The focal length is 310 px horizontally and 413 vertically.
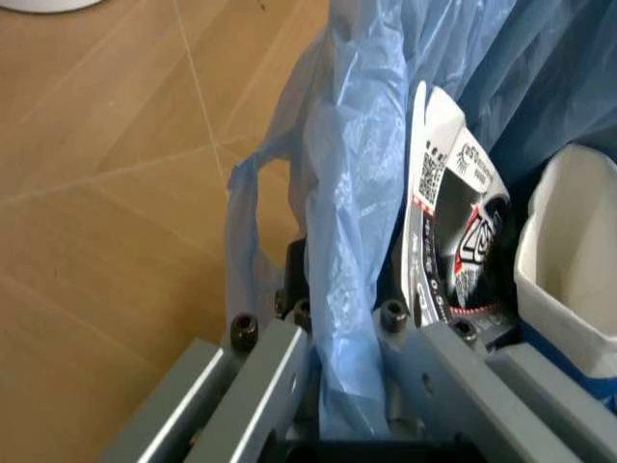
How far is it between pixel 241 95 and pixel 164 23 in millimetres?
215

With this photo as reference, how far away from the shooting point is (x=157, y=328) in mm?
435

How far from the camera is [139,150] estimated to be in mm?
532

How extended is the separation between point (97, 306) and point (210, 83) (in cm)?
36.3

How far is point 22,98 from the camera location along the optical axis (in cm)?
53.1

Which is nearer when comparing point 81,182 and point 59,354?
point 59,354

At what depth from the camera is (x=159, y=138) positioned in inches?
21.58

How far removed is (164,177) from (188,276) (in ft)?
0.467

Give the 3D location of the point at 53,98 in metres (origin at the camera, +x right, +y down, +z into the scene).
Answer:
(-0.439, -0.174, 0.541)

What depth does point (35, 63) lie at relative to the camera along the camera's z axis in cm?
56.2

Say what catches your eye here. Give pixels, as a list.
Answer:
- crinkled light-blue bag (352, 193)
- white container (568, 260)

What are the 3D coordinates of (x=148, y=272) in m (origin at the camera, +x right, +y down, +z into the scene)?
(-0.231, 0.045, 0.461)

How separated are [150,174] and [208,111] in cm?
14.1

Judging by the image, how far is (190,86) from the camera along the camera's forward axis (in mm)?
602

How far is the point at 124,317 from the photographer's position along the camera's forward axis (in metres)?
0.433

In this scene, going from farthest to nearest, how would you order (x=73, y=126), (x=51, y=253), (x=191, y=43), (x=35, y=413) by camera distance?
(x=191, y=43)
(x=73, y=126)
(x=51, y=253)
(x=35, y=413)

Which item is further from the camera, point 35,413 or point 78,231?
point 78,231

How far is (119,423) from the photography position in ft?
1.267
